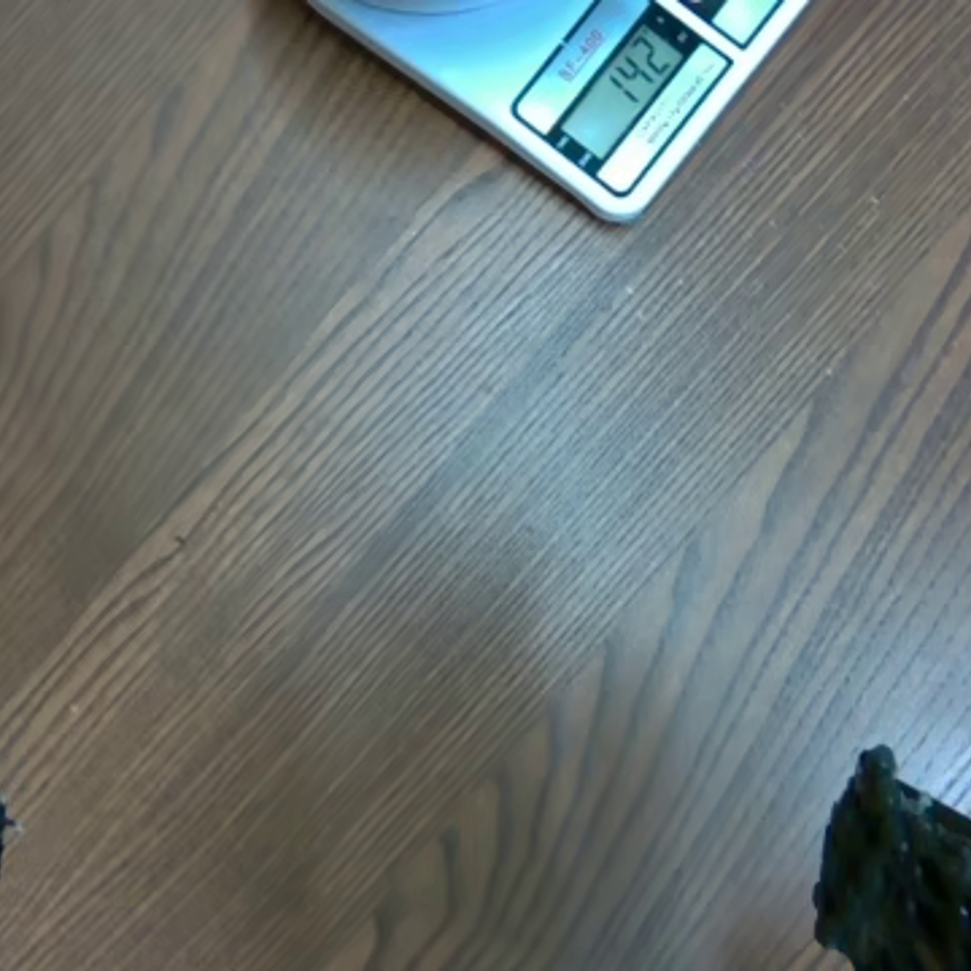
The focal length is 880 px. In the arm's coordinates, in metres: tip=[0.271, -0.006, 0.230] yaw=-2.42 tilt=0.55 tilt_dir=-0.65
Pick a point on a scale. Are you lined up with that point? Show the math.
Scale: at (597, 82)
Spot straight below the gripper: (489, 631)
Error right in the image ≈ 0.040 m
Error up in the image ≈ 0.207 m
Image right, in the arm's axes = (cos(yaw), sin(yaw)) = (cos(-2.42), sin(-2.42)) = (-0.751, -0.661)
Image up, in the arm's axes = (-sin(yaw), cos(yaw)) = (0.661, -0.751)
Move = error right × image right + error up × image up = 0.040 × (-0.751, -0.661) + 0.207 × (0.661, -0.751) = (0.107, -0.182) m
Target = tip + move = (0.271, -0.006) + (0.107, -0.182) = (0.378, -0.188) m
Length of the move = √(0.107² + (-0.182)²) = 0.211 m
Lined up (within 0.02 m)? 0.211 ≥ 0.02, so no
